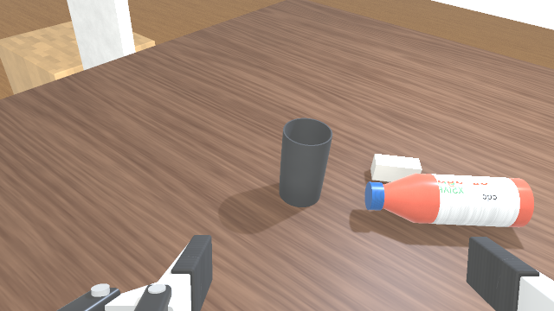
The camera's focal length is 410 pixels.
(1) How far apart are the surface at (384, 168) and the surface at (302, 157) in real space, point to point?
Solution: 0.13 metres
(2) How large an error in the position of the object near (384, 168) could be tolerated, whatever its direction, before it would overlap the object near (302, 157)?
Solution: 0.07 metres
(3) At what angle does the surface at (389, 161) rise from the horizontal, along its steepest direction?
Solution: 1°
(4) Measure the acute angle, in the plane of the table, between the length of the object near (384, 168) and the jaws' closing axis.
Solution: 5°
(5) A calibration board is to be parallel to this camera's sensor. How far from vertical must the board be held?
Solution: 37°
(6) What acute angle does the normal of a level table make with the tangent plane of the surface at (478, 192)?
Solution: 62°
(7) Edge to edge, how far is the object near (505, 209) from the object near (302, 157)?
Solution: 0.05 metres
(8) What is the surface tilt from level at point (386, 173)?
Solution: 90°
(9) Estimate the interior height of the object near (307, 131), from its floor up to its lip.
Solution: 0.08 metres
